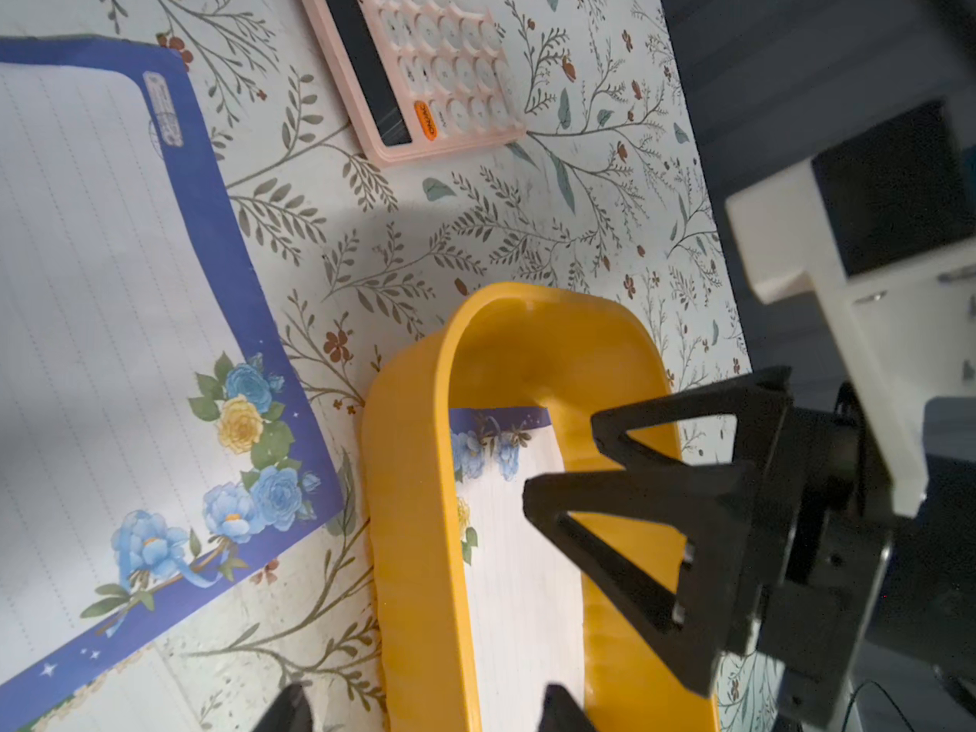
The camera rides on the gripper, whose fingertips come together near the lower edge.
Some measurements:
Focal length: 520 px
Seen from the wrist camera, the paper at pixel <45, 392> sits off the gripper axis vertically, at 2.6 cm up.
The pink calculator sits 26.7 cm from the gripper's fingertips.
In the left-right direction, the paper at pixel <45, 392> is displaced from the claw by 10.8 cm left.
